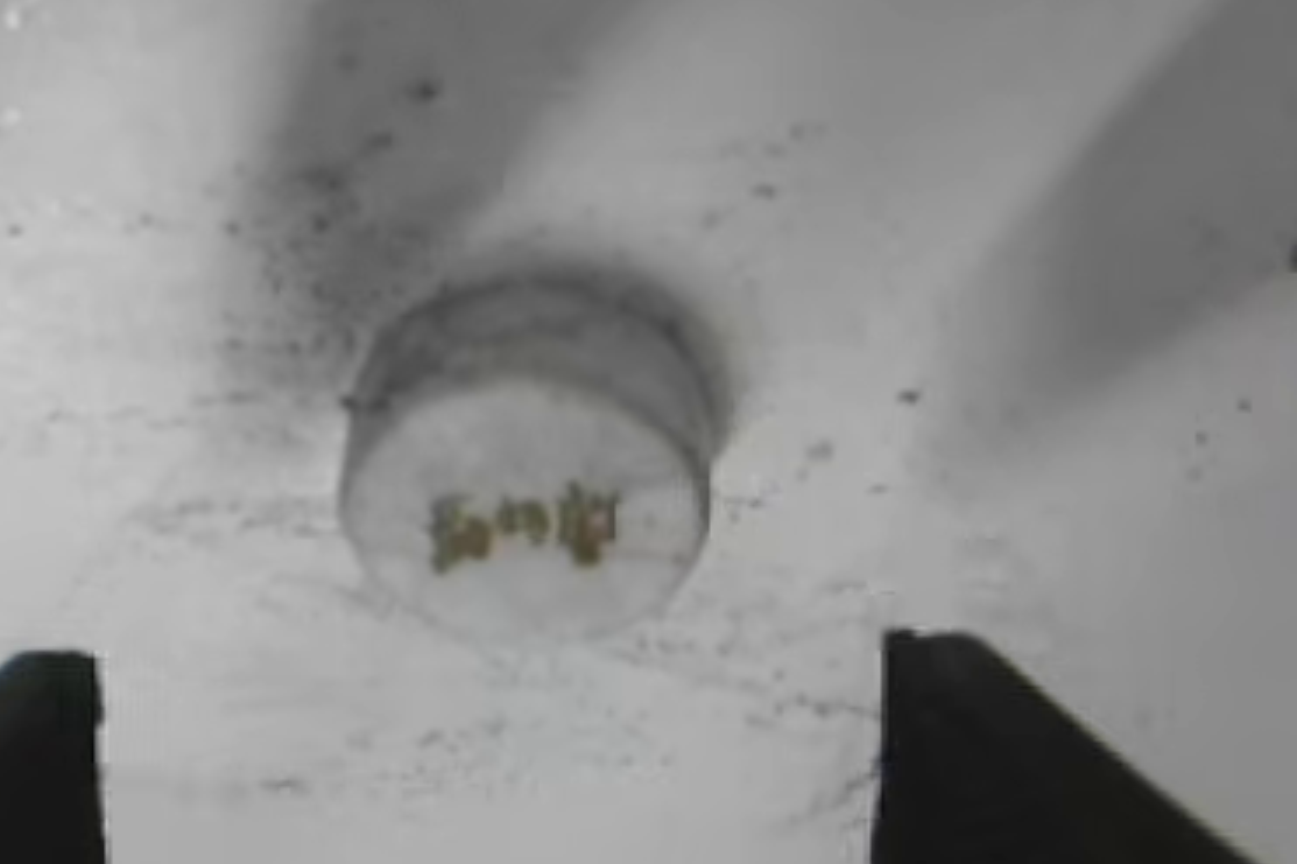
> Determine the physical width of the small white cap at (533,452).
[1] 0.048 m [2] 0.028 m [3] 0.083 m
2
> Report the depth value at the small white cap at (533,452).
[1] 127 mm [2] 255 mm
1
